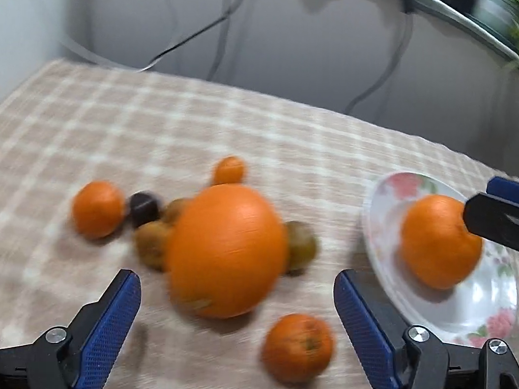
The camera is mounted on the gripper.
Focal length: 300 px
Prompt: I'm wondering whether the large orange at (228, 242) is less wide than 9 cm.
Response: yep

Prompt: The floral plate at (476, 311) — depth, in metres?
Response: 0.180 m

